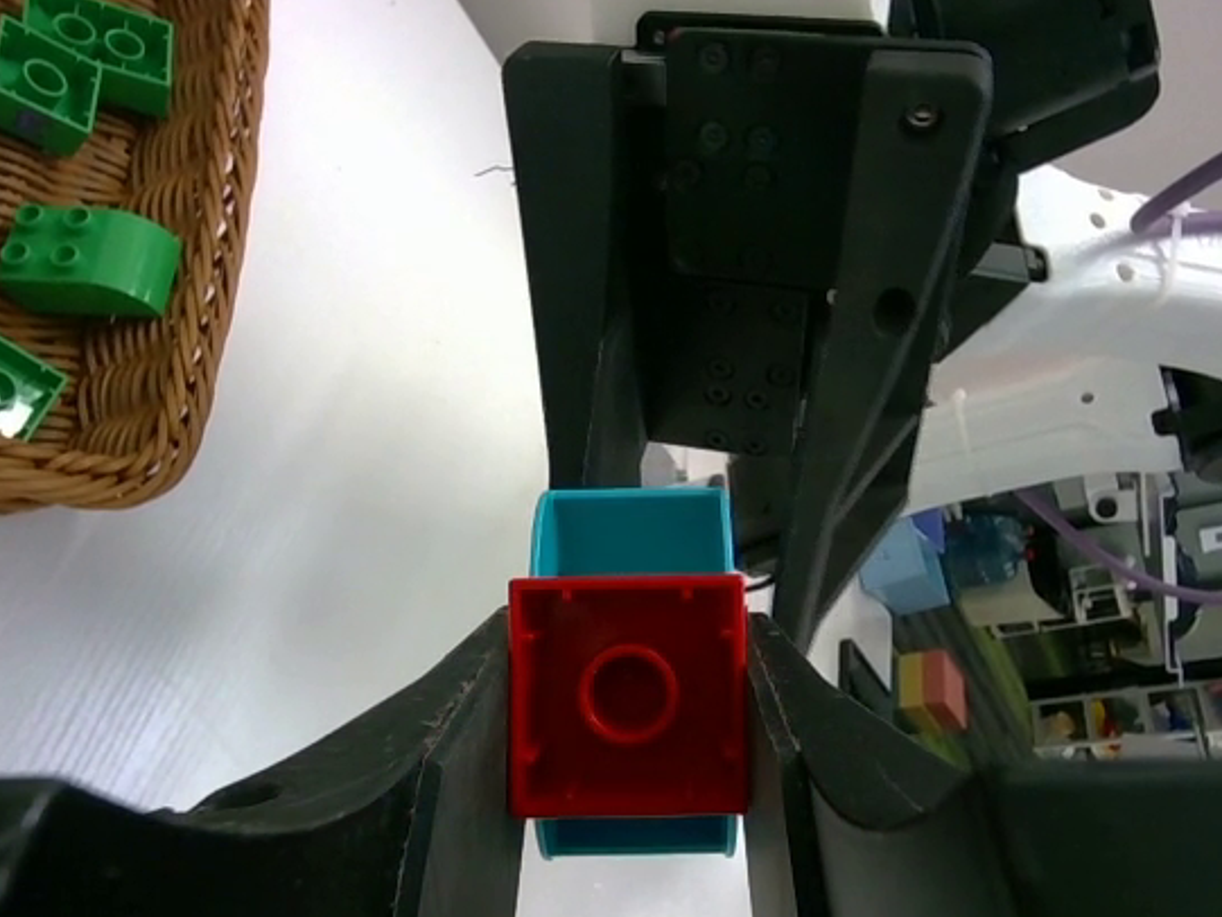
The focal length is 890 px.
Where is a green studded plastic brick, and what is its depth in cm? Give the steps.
Location: (102, 263)
Edges: (84, 315), (91, 209)
Apparent size = sqrt((91 - 84)^2 + (315 - 209)^2) = 106 px
Physical size: about 3.6 cm
Depth = focal length * physical size / apparent size = 890 * 3.6 / 106 = 30.2 cm
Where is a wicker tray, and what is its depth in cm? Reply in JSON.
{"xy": [116, 443], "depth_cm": 29.8}
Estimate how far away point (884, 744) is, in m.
0.088
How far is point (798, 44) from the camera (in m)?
0.160
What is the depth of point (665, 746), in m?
0.119
